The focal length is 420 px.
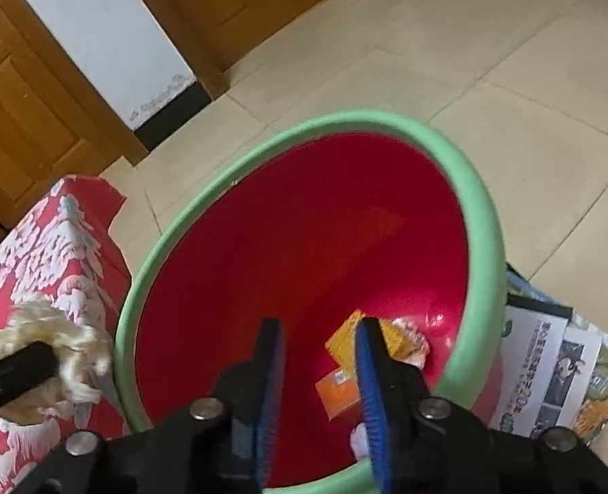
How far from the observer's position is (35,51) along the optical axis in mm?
1354

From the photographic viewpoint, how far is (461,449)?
0.067 meters

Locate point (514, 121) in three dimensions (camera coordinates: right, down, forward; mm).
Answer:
(520, -306, 909)

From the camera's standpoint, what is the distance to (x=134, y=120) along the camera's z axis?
1.611 metres

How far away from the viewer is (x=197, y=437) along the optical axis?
7.5 cm

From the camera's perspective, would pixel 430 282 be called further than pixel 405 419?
Yes

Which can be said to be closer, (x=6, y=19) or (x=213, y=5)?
(x=6, y=19)

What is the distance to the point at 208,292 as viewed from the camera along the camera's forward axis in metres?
0.333

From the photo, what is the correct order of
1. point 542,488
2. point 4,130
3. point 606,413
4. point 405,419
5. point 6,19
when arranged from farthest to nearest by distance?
point 4,130 → point 6,19 → point 606,413 → point 405,419 → point 542,488

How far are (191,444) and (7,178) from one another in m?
2.149

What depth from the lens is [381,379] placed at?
0.306 ft

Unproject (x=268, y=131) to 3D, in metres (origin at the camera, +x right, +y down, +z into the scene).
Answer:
(-0.122, -0.387, 1.371)

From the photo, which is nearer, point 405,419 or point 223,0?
point 405,419

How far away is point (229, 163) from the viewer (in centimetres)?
136.0

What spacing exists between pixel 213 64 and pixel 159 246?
5.182ft

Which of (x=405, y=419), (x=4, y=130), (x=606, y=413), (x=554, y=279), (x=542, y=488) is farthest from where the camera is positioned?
(x=4, y=130)

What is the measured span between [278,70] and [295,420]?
1538 mm

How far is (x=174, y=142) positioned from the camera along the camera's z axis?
165.7cm

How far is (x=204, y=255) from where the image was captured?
12.79 inches

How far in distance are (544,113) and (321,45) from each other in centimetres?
103.6

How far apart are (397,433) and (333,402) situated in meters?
0.322

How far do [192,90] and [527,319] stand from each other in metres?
1.642

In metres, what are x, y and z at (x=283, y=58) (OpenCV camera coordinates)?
(-0.095, -0.817, 1.689)
